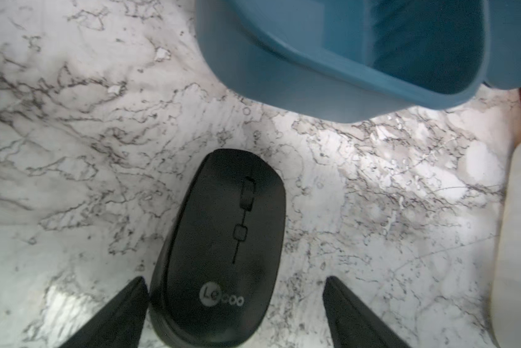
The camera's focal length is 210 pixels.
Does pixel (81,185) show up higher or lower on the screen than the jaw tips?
higher

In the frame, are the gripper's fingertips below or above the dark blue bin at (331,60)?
below

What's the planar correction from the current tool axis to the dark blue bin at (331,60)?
right 1.3 in and up 3.5 in

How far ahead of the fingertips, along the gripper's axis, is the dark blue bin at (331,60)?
~1.0 in

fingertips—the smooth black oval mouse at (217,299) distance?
~0.5 in

